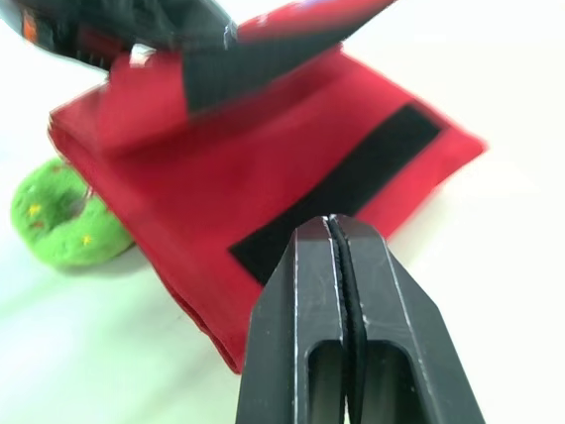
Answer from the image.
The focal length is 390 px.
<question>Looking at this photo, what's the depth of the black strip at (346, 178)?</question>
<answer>about 18.2 centimeters</answer>
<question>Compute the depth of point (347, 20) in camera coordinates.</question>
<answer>about 12.4 centimeters</answer>
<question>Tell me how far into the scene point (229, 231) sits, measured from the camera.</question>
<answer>about 16.2 centimeters</answer>
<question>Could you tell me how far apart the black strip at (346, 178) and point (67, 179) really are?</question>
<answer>about 14.3 centimeters</answer>
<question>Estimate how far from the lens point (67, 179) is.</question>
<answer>about 20.3 centimeters</answer>
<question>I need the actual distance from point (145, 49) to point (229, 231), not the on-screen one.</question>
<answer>about 7.5 centimeters</answer>
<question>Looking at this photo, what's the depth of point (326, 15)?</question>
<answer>about 12.3 centimeters</answer>
